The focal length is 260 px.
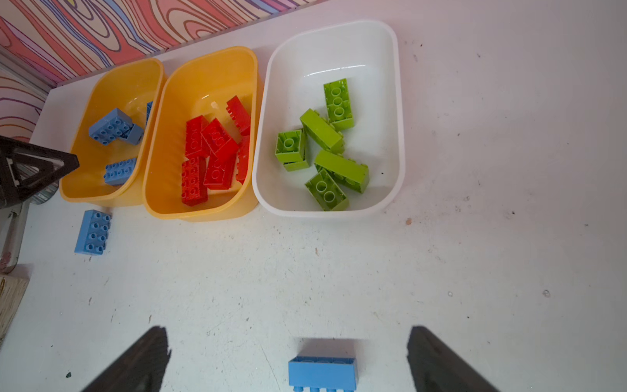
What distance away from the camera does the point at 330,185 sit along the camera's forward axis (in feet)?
1.070

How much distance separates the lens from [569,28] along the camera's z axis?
0.345 metres

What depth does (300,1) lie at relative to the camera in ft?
1.611

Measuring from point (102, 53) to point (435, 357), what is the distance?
805 millimetres

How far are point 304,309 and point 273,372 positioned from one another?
7.0cm

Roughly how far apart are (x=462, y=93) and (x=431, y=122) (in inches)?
2.02

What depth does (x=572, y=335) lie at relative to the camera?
25.3 centimetres

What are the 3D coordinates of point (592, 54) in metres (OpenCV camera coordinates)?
(0.311, -0.149, 0.329)

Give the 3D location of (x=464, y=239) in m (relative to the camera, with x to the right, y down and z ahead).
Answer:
(0.155, 0.042, 0.293)

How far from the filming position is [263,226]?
34.6 cm

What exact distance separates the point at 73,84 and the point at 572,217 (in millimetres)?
930

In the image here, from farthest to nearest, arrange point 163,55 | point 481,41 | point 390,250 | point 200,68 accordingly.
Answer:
1. point 163,55
2. point 200,68
3. point 481,41
4. point 390,250

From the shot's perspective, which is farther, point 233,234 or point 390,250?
point 233,234

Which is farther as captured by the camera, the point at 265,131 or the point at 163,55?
the point at 163,55

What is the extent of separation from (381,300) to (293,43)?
12.87 inches

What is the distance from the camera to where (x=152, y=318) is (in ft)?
1.103

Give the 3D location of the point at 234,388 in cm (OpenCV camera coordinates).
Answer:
(-9.0, 20.2, 28.8)

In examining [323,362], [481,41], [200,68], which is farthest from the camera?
[200,68]

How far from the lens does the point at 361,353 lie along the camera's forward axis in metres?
0.278

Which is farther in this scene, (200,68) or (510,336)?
(200,68)

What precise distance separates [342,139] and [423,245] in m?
0.145

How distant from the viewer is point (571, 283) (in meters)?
0.265

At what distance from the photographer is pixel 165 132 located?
1.228 feet
